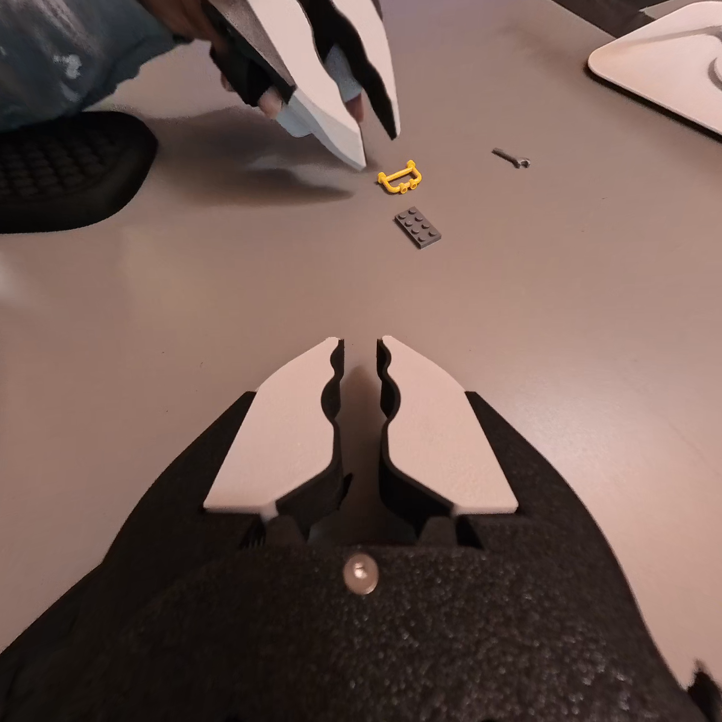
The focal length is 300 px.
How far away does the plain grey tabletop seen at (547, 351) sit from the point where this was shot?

16.1 cm.

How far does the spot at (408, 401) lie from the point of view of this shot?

Close to 9.1 cm.

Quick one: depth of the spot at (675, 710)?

I'd say 4.0 cm.

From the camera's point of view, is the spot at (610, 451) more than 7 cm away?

Yes.

